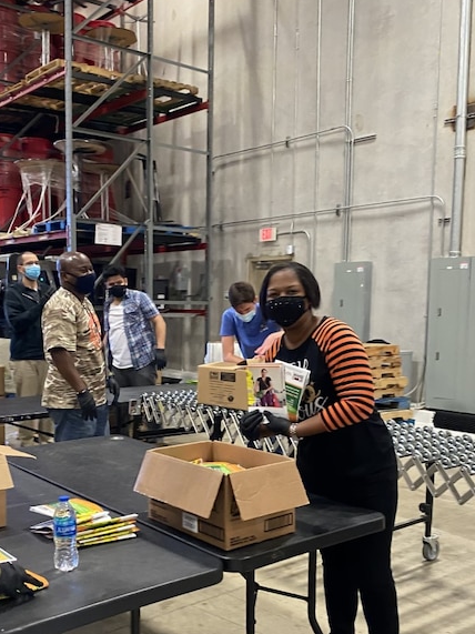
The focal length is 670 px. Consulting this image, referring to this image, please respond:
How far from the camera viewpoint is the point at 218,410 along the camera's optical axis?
4.41 meters

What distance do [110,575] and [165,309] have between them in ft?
26.2

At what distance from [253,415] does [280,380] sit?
170mm

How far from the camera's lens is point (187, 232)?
8585 mm

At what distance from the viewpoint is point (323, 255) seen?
8.03 metres

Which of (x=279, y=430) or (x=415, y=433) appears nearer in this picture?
(x=279, y=430)

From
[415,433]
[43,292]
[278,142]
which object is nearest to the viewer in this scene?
[415,433]

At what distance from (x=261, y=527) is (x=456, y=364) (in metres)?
5.17

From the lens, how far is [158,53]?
10.3 meters

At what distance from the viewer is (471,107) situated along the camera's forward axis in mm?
6784

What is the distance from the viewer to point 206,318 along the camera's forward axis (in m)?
8.93

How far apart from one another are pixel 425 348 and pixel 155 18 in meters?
6.48

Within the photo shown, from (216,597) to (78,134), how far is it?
707 centimetres

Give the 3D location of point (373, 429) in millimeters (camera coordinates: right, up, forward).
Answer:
(474, -393, 2359)

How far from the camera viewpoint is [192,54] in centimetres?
975

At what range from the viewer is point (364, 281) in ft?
24.4

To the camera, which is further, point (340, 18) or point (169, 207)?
point (169, 207)

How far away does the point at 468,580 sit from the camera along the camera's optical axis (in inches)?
141

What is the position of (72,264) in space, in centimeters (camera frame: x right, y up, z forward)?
(-91, 29, 372)

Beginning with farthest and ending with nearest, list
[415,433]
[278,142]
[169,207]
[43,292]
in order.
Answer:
[169,207], [278,142], [43,292], [415,433]

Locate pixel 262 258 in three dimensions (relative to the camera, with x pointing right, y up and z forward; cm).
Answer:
(32, 75, 877)

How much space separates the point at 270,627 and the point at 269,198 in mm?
6430
